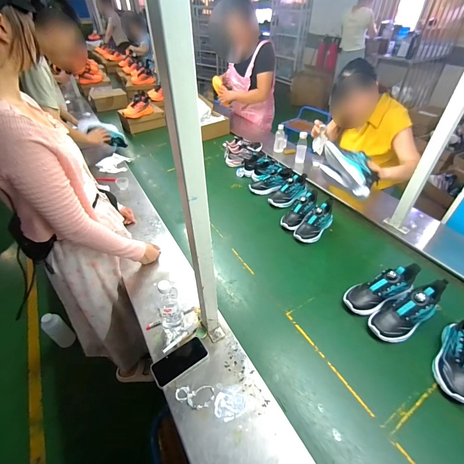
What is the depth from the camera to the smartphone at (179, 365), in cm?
74.1
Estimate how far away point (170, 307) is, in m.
0.729
